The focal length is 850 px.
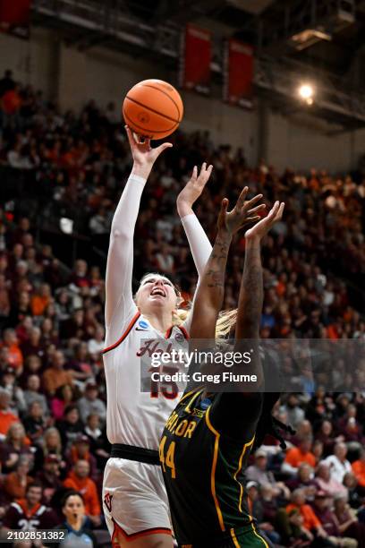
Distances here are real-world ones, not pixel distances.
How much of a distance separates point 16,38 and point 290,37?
6744 millimetres

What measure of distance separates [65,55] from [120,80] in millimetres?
1749

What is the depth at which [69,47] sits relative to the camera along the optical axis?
20.0m

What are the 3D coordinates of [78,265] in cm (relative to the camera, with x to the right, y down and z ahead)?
(-162, -13, 1315)

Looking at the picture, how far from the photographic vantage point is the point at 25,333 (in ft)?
35.7

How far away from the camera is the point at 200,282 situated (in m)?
3.29

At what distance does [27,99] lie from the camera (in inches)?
655

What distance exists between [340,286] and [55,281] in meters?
8.56

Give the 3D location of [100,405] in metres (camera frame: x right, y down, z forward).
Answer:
(-0.98, 1.57, 10.18)

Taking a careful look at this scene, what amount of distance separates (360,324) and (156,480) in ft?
45.9

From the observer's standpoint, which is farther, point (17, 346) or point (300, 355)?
point (17, 346)

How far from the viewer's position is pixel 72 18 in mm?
18016

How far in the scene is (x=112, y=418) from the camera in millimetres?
4008

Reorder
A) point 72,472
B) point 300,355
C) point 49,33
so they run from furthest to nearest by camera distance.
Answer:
point 49,33 > point 72,472 > point 300,355

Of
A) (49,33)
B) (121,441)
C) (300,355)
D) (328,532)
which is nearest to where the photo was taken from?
(121,441)

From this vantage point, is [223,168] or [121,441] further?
[223,168]

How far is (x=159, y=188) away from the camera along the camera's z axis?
17031 mm

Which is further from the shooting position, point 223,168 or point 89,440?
point 223,168

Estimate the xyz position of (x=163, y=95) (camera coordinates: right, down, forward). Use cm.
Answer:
(-10, -97, 461)

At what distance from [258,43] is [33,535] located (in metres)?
17.5

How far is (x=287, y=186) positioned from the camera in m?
21.8

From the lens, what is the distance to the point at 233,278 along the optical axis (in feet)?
51.0

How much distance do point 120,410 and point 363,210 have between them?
20425 mm
